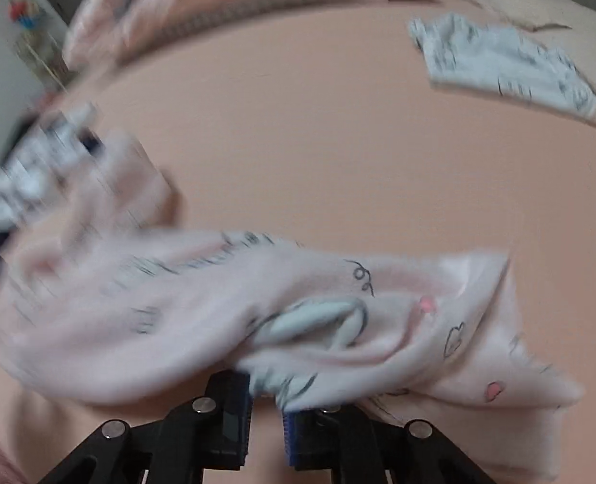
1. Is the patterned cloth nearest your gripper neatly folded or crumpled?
crumpled
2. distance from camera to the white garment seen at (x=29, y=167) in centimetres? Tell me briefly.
Looks like 32.9 cm.
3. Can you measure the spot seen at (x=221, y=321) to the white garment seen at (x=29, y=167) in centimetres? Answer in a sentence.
They're about 49.5 cm apart.
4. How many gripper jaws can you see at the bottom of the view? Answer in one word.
two
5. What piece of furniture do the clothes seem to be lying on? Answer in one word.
bed
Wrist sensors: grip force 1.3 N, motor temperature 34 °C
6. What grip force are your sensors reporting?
1.3 N
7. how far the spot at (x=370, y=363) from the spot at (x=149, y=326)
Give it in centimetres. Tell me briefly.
approx 9.0 cm
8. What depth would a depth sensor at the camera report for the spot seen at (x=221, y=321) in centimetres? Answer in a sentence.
The depth is 10.1 cm.
